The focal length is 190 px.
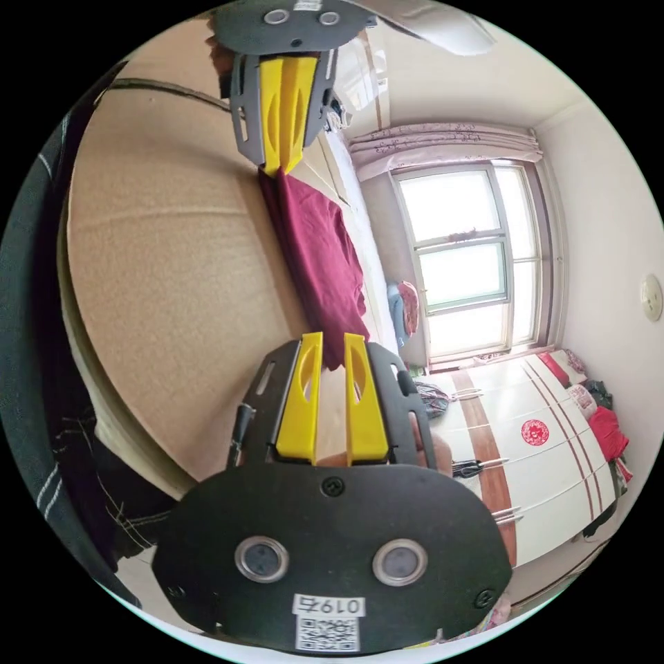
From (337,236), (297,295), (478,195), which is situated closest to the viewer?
(297,295)

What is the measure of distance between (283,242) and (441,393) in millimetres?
3106

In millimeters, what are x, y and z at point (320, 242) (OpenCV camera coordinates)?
(-22, -165, 316)

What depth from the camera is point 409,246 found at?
290.3 centimetres

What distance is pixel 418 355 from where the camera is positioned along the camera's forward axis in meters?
3.603

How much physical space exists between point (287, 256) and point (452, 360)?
415.1cm

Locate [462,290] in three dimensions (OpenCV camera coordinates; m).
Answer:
(2.478, -0.885, 3.207)

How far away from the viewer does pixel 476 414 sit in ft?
7.182

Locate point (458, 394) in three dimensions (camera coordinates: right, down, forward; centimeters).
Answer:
(199.0, 91.1, 263.6)

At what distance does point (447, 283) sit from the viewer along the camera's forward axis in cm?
322.3

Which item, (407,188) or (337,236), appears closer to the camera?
(337,236)

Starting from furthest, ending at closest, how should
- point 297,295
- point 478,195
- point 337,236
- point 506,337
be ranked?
point 506,337
point 478,195
point 337,236
point 297,295

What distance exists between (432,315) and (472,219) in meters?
1.973

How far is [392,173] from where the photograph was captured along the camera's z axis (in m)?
2.500

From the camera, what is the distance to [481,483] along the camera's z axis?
4.351 feet

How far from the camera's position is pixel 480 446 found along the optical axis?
175.3cm

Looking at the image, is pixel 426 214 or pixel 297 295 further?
pixel 426 214

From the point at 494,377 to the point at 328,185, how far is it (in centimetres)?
369.1

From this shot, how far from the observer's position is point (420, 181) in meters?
2.543

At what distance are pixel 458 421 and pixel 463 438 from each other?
0.993 feet

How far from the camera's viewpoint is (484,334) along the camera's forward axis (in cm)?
333.8

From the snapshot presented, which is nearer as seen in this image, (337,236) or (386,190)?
(337,236)

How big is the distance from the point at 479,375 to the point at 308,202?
3.764 metres
